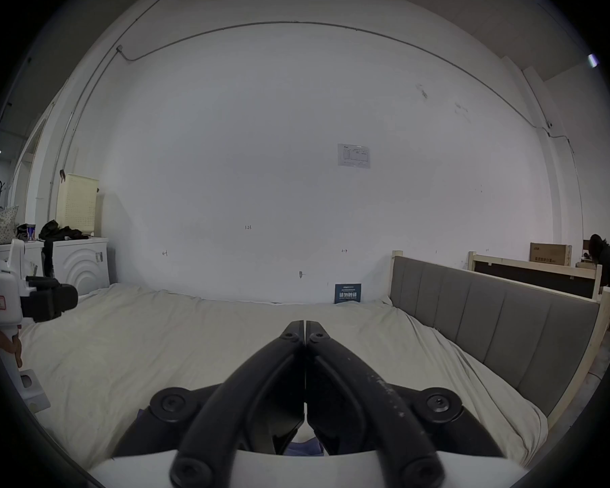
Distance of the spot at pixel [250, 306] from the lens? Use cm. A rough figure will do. About 104 centimetres
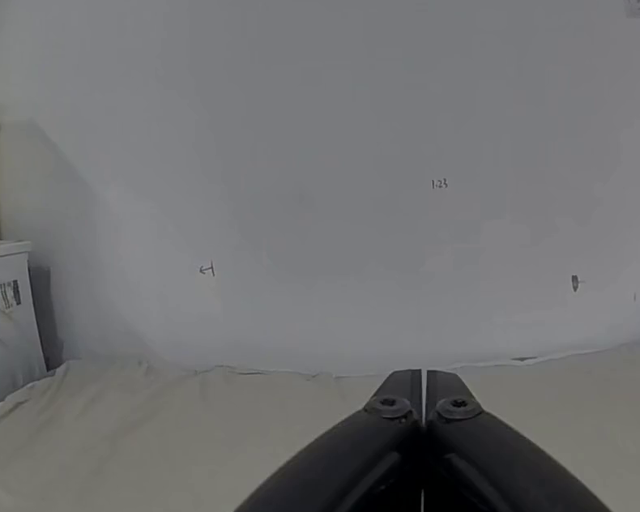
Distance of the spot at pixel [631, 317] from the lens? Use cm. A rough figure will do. About 103 centimetres
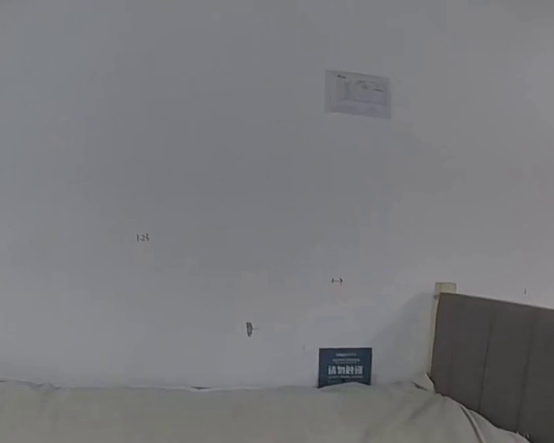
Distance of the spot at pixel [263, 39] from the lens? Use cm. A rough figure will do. About 126 centimetres
